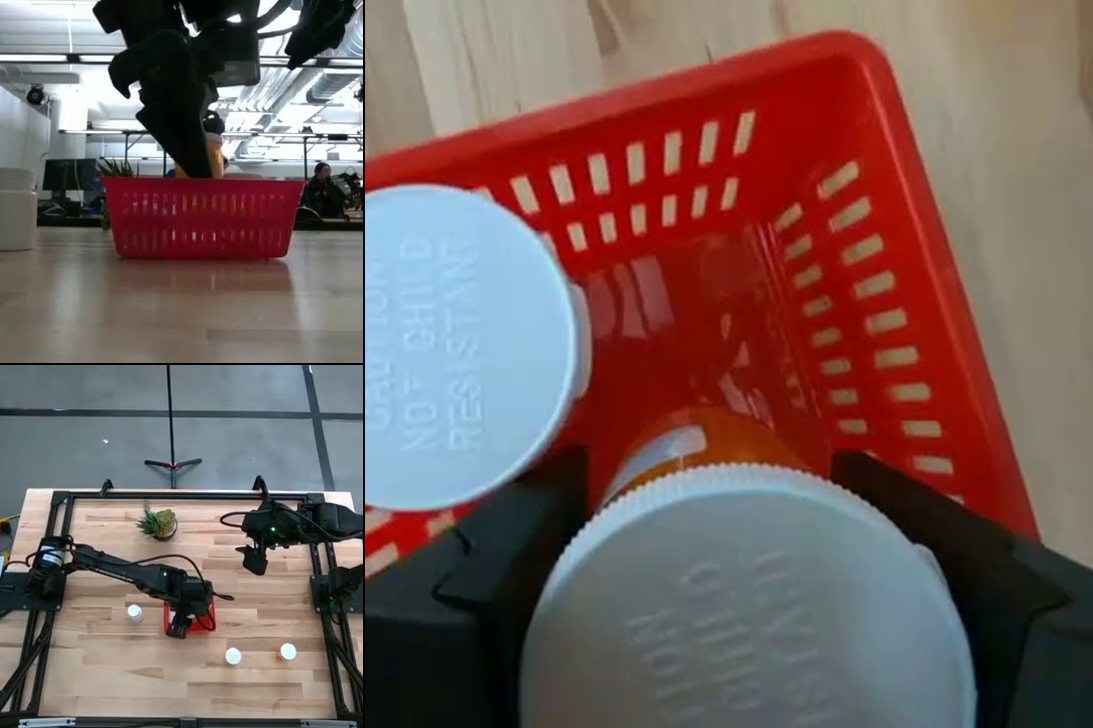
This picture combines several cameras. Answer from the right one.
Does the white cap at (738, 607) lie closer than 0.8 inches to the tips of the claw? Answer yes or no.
no

